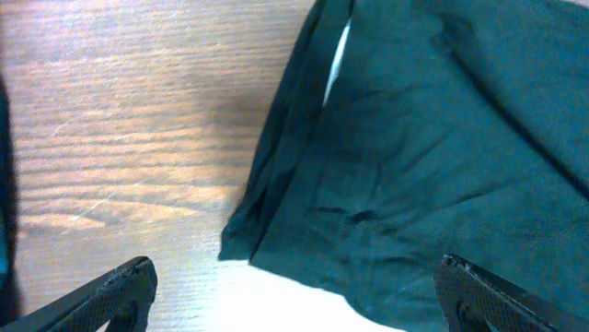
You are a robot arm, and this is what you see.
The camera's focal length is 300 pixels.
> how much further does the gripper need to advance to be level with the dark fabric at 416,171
14.2 cm.
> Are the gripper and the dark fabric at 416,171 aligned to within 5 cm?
No.
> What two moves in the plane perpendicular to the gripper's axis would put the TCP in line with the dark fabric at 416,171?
Right 9.5 cm; down 3.7 cm.
